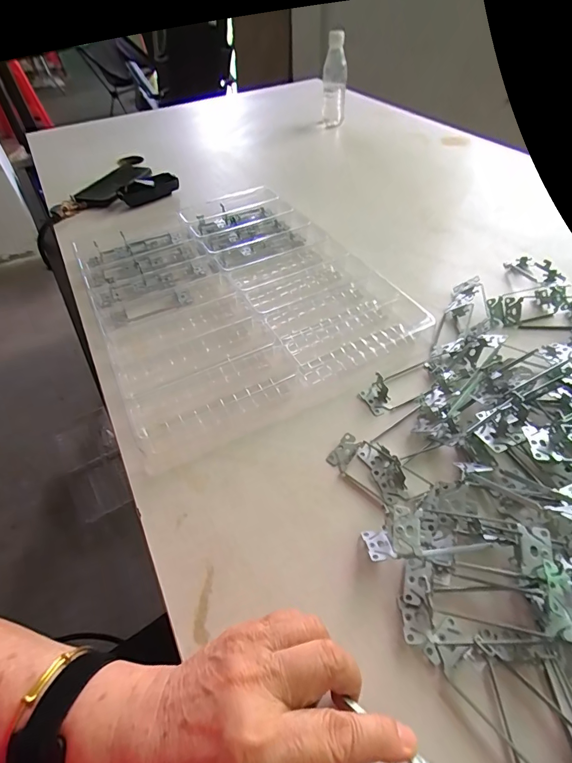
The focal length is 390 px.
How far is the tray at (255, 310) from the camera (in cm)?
51.7
